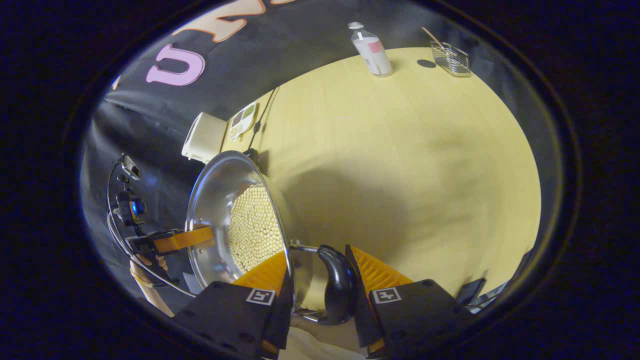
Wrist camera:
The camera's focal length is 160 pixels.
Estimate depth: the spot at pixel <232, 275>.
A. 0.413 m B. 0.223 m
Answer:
B
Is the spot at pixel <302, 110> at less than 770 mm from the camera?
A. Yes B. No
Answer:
A
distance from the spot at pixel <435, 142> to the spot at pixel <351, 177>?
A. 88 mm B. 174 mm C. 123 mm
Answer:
B
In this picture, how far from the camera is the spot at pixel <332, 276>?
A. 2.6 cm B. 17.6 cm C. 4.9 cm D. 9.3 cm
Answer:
D
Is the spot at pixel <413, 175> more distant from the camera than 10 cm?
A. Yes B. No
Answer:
A
